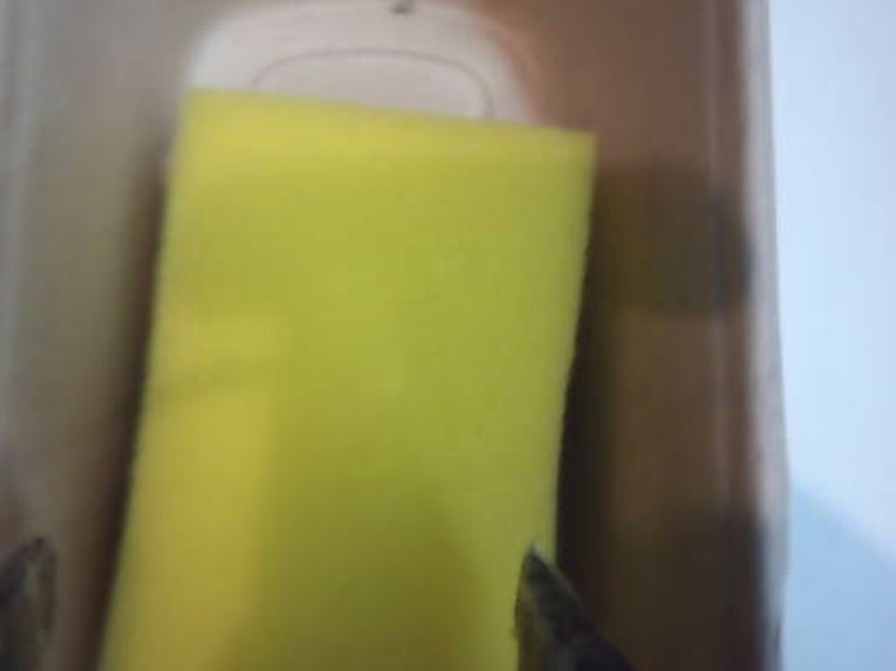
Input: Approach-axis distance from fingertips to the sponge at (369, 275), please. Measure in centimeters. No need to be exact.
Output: That'd be 4 centimeters.
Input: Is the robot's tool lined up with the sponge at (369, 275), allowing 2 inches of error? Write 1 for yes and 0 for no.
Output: 1
